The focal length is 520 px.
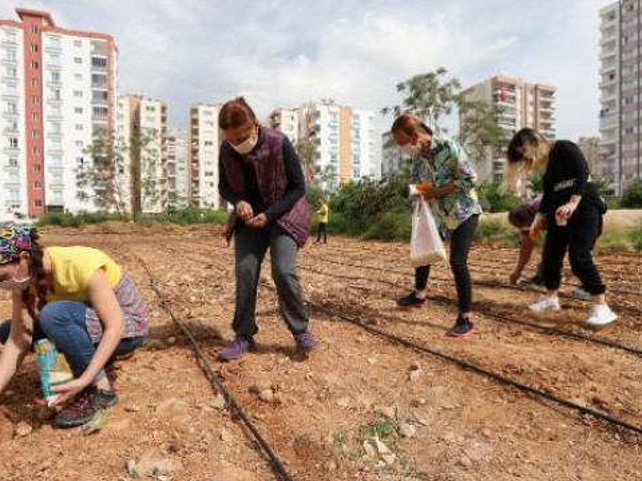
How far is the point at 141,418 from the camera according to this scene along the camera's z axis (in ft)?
7.39

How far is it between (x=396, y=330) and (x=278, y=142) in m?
1.62

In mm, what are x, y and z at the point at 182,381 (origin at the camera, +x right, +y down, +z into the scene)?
(-714, 727, 2674)

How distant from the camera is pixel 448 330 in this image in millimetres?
3580

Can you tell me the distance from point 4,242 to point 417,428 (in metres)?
1.80

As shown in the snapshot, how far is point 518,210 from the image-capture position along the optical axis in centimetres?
531

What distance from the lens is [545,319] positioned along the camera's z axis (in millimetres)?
3938

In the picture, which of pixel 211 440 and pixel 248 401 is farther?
pixel 248 401

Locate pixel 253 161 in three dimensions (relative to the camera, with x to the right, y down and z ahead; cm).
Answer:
(-37, -44, 285)

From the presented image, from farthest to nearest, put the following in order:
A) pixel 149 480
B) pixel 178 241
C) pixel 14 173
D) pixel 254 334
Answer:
pixel 14 173
pixel 178 241
pixel 254 334
pixel 149 480

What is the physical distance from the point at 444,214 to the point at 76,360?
2.45 meters

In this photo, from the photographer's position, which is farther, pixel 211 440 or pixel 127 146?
pixel 127 146

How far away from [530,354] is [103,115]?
6252 cm

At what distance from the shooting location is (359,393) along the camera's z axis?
2.50m

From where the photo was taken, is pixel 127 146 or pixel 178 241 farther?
pixel 127 146

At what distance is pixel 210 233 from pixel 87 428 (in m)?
23.1

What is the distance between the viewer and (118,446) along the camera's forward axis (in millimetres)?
2015

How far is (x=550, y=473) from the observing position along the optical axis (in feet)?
6.00

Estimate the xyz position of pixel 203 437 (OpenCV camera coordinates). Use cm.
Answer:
(-47, 79, 209)

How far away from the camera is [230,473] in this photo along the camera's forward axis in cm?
186

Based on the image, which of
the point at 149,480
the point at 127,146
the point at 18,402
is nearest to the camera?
the point at 149,480

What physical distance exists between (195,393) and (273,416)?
45cm

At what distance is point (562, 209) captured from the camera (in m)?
3.46
